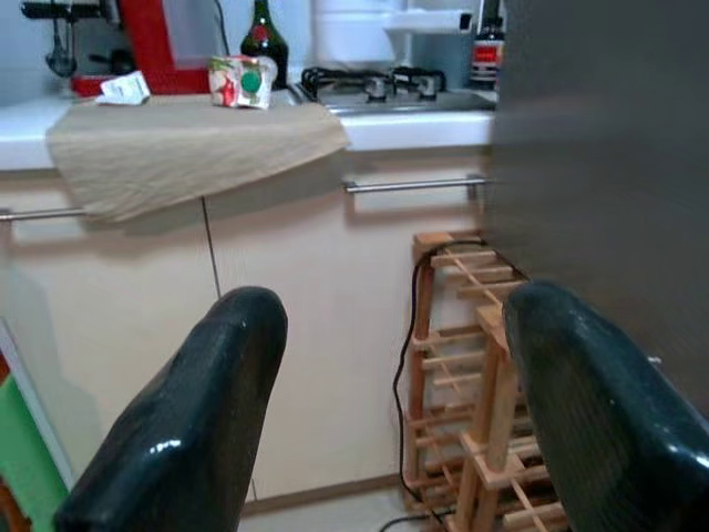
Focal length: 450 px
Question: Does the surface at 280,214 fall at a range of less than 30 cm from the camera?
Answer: no

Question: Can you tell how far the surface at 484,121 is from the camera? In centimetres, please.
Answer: 59.6 cm.

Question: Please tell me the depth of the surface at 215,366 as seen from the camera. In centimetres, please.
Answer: Estimated at 6.6 cm.

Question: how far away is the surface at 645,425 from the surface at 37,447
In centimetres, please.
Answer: It's about 84.5 cm.

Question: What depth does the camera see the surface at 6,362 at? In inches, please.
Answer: I'd say 24.6 in.

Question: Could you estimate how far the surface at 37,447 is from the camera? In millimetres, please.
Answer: Estimated at 674 mm.

